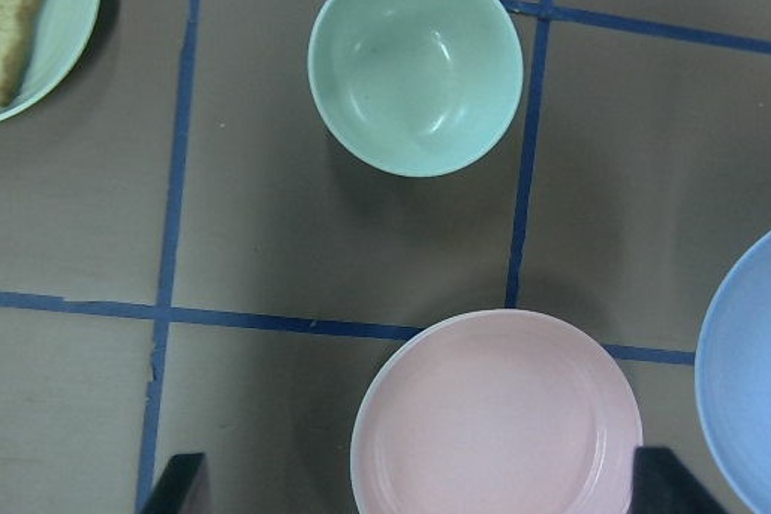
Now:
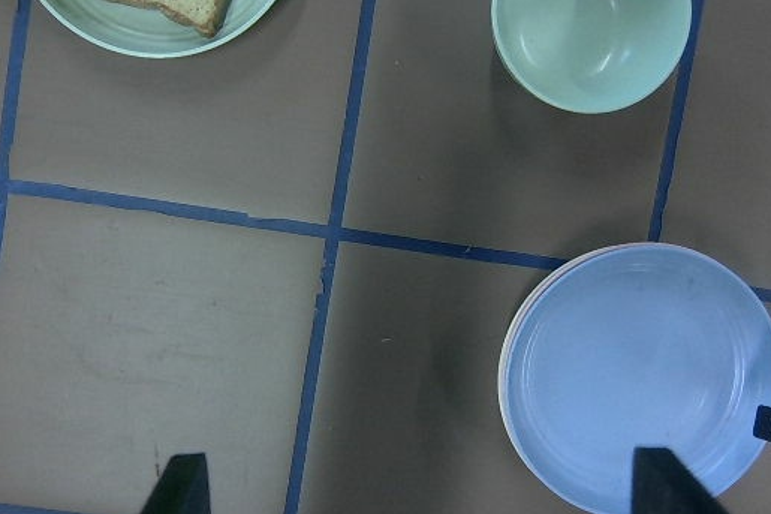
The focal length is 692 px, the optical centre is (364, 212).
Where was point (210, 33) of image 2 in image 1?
[2, 102]
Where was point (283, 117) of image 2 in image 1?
[99, 189]
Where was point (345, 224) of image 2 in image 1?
[175, 302]
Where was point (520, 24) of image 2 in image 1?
[349, 81]
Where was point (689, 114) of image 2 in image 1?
[538, 167]
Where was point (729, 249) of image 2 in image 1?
[589, 305]
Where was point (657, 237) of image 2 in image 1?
[513, 300]
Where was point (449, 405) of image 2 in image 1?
[301, 492]
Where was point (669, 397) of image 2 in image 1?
[535, 466]
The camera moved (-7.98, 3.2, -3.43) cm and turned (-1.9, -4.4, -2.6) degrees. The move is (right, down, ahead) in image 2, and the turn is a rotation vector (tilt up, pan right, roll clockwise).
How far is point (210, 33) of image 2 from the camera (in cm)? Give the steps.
Same point in image 1: (2, 102)
Lens distortion: small
With the camera's turn undone = (2, 102) rotated by (1.9, 4.4, 2.6) degrees = (71, 68)
Shift in x = 71 − 210 = -139 px
Pixels from centre = 71 − 364 = -293 px
Depth = (focal length × move right − pixels from centre × move ahead) ÷ shift = (692 × (-7.98) − (-293) × (-3.43)) ÷ (-139) = (-5522.16 − 1004.99) ÷ (-139) = -6527.15 ÷ (-139) = 47.0 cm
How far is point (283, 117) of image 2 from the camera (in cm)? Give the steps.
Same point in image 1: (99, 189)
Lens distortion: small
With the camera's turn undone = (99, 189) rotated by (1.9, 4.4, 2.6) degrees = (160, 156)
Shift in x = 160 − 283 = -123 px
Pixels from centre = 160 − 364 = -204 px
Depth = (focal length × move right − pixels from centre × move ahead) ÷ shift = (692 × (-7.98) − (-204) × (-3.43)) ÷ (-123) = (-5522.16 − 699.72) ÷ (-123) = -6221.88 ÷ (-123) = 50.6 cm
